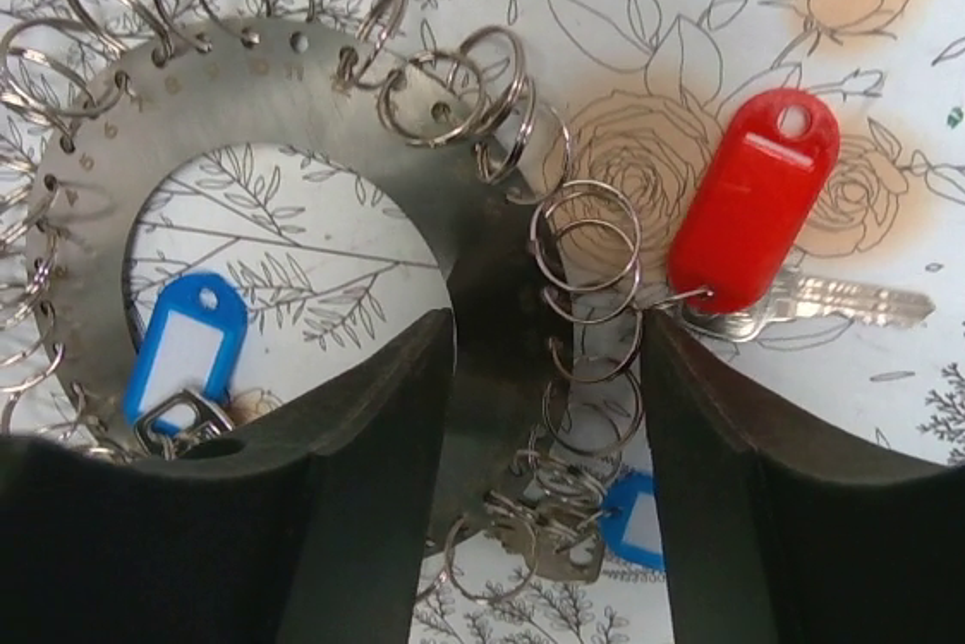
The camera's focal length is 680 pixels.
Comparing the red key @ [773, 164] with the blue tag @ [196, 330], the object farther away from the gripper's fingertips is the blue tag.
Left/right direction to push the silver key @ [795, 296] to the blue tag: left.
Vertical direction in the photo, the silver key @ [795, 296] to the red key @ [773, 164]: up.
